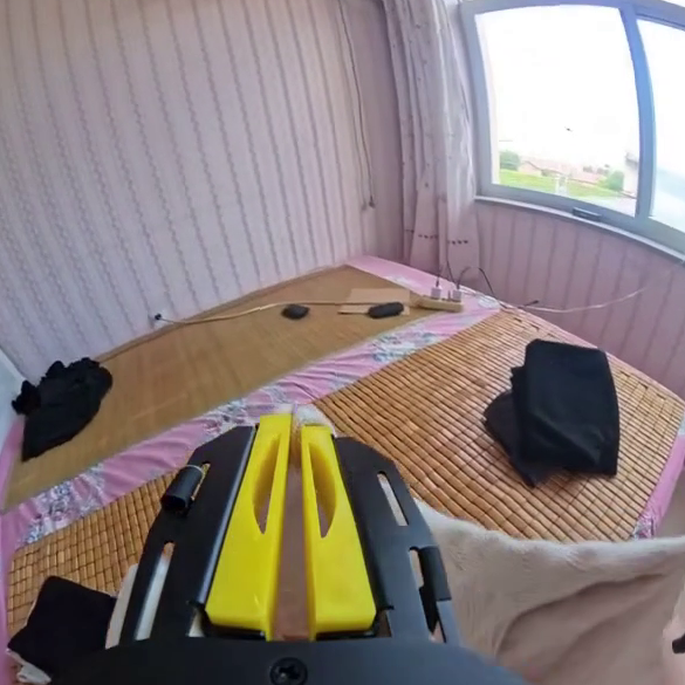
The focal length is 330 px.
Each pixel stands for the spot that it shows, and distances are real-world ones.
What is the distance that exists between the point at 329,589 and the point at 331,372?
105.2cm

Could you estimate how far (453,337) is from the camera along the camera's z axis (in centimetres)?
123.8

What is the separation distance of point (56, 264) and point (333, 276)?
1.490m

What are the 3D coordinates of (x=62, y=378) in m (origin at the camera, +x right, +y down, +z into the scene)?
(-1.268, 0.099, 1.161)

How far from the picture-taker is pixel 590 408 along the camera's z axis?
0.689 meters

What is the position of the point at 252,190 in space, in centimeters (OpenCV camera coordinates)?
(-46.2, -84.9, 170.2)

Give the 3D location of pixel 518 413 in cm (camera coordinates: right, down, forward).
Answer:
(43.0, 15.3, 73.5)

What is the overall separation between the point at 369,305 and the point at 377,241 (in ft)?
3.028

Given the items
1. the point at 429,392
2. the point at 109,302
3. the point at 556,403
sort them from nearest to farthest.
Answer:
the point at 556,403, the point at 429,392, the point at 109,302

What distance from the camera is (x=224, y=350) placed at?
1330 millimetres

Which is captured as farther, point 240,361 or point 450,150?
point 450,150

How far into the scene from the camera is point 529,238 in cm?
173.6

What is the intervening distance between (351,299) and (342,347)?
43.4cm

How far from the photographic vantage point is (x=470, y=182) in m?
1.932

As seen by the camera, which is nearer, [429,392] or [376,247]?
[429,392]

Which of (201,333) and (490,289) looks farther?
(490,289)

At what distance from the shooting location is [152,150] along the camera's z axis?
134.1 centimetres

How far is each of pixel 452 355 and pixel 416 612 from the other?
1143 mm

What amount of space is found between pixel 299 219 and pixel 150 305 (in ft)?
3.190

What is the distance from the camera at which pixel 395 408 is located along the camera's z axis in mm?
928

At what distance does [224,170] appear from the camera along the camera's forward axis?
158.1 cm

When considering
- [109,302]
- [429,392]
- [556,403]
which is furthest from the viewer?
[109,302]

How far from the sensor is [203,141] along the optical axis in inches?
57.49
